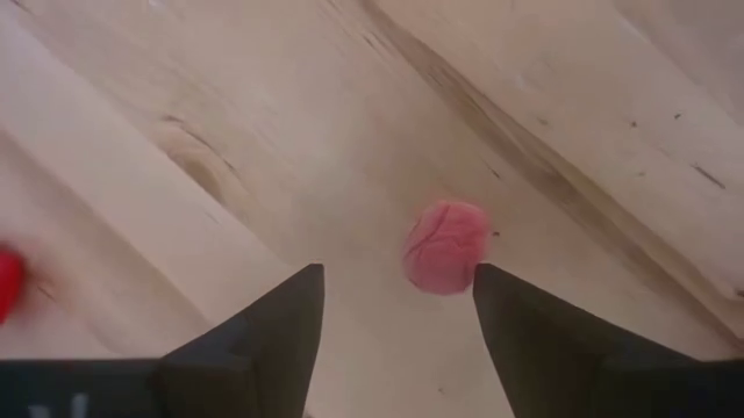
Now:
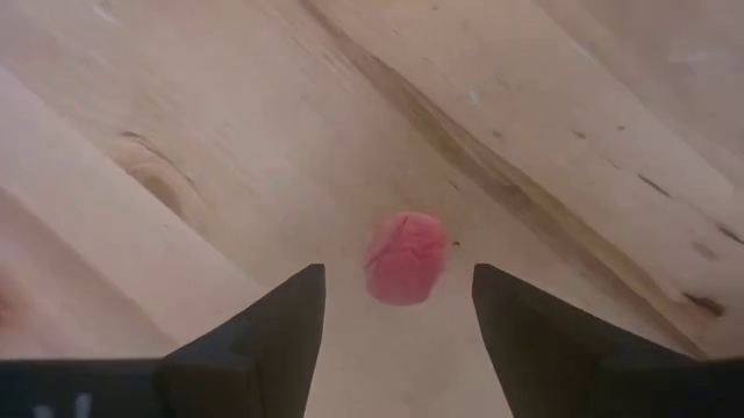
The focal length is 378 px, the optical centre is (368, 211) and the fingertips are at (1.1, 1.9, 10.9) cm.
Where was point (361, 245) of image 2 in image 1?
[400, 234]
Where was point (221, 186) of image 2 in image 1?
[261, 173]
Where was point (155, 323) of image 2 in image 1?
[192, 304]
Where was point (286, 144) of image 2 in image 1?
[327, 132]
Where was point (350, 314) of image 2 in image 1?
[386, 302]
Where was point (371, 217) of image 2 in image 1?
[411, 205]
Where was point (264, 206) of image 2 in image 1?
[304, 193]
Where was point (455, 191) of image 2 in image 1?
[496, 179]
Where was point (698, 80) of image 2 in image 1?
out of view
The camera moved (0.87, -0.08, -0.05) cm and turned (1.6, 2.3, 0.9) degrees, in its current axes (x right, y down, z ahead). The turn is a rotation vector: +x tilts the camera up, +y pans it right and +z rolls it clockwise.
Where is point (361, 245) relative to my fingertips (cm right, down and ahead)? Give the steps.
Match in image 1: (400, 234)
Lens distortion: small
Corrected for the turn = (400, 234) rotated by (-1.6, -2.3, -0.9) degrees = (385, 244)
Parallax in x = 385 - 361 = 24 px
Pixels from centre = 385 - 368 = 17 px
Depth = (focal length · move right - pixels from centre · move ahead) / parallax = (378 · 0.87 - 17 · (-0.05)) / 24 = (328.86 - (-0.85)) / 24 = 329.71 / 24 = 13.7 cm
Right of the camera = (x - centre x) · depth / focal length = (361 - 368) · 13.7 / 378 = -0.3 cm
Down from the camera = (y - centre y) · depth / focal length = (245 - 211) · 13.7 / 378 = 1.2 cm
Offset = (right, down, depth) - fingertips = (-0.3, 1.2, 13.7) - (1.1, 1.9, 10.9) = (-1.4, -0.7, 2.8) cm
Would closing now pinch that exact spot? no
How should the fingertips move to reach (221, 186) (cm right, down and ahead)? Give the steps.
Match in image 1: (261, 173)
Lens distortion: small
Corrected for the turn = (261, 173) rotated by (-1.6, -2.3, -0.9) degrees = (244, 185)
Parallax in x = 244 - 221 = 23 px
Pixels from centre = 244 - 368 = -124 px
Depth = (focal length · move right - pixels from centre · move ahead) / parallax = (378 · 0.87 - (-124) · (-0.05)) / 23 = (328.86 - 6.2) / 23 = 322.66 / 23 = 14.0 cm
Right of the camera = (x - centre x) · depth / focal length = (221 - 368) · 14.0 / 378 = -5.4 cm
Down from the camera = (y - centre y) · depth / focal length = (186 - 211) · 14.0 / 378 = -0.9 cm
Offset = (right, down, depth) - fingertips = (-5.4, -0.9, 14.0) - (1.1, 1.9, 10.9) = (-6.5, -2.8, 3.1) cm
Would closing now pinch that exact spot? no
